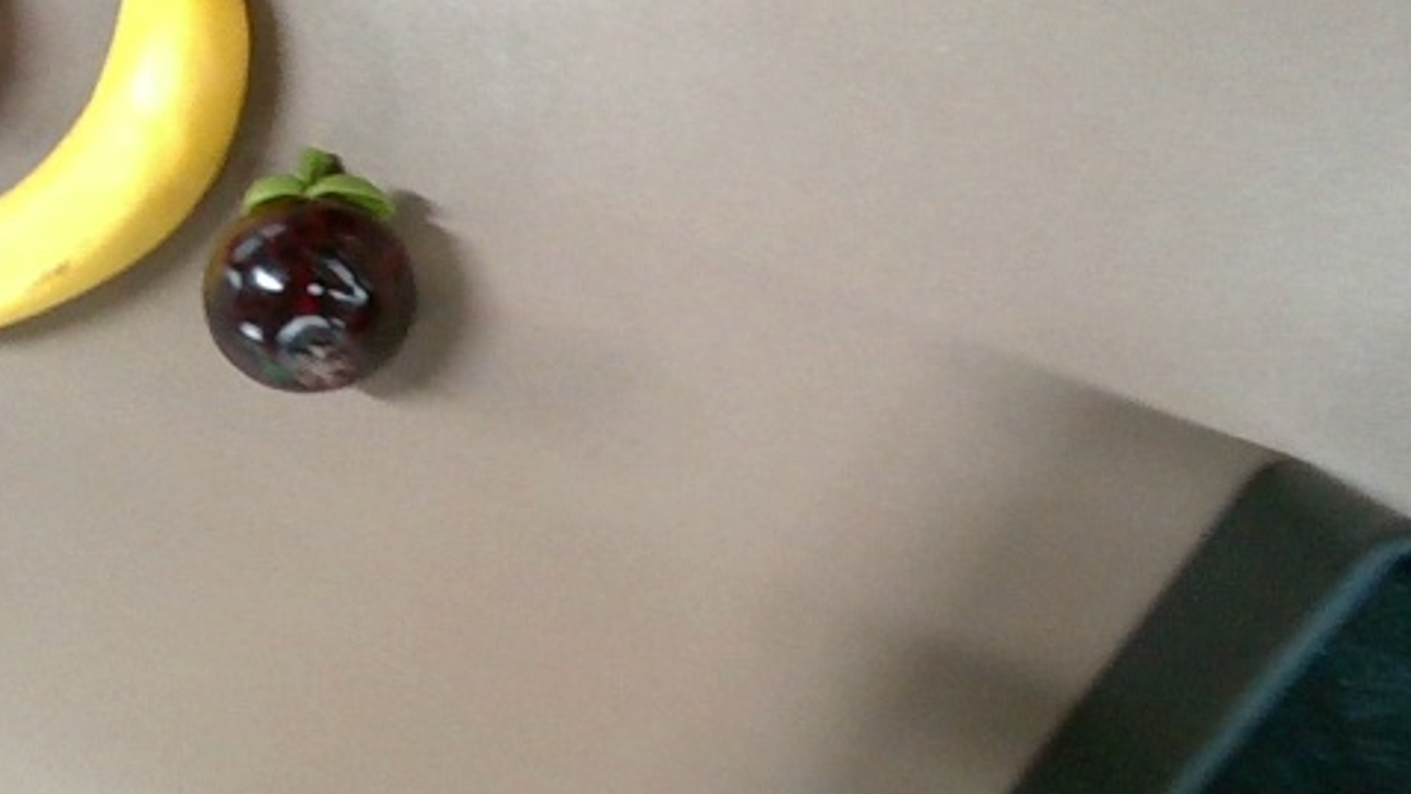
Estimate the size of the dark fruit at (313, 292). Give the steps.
Actual span ≈ 5.9 cm
Edges: (205, 292), (414, 292)
Apparent span = 414 − 205 = 209 px
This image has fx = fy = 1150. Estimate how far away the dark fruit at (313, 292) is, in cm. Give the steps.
Depth = focal length × actual span ÷ apparent span = 1150 × 5.9 ÷ 209 = 32.5 cm
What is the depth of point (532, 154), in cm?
34.4
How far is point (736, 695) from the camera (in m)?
0.369
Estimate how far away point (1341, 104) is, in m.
0.287
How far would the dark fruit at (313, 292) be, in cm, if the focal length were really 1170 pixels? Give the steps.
Depth = focal length × actual span ÷ apparent span = 1170 × 5.9 ÷ 209 = 33.0 cm
